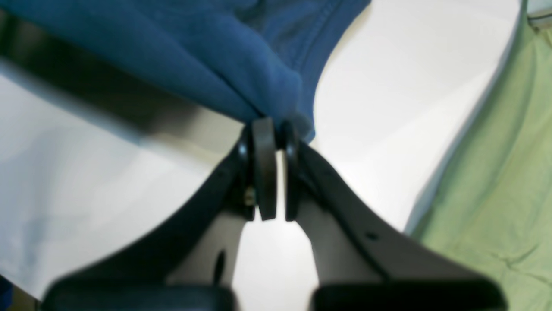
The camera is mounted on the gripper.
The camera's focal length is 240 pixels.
Operator: For the log: distance between the spot at pixel x=516, y=168 and the green cloth near x=496, y=172?
Robot: 2.6 centimeters
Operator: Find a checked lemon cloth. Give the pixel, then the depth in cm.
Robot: no checked lemon cloth visible
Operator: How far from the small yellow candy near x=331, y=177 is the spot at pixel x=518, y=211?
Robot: no small yellow candy in view
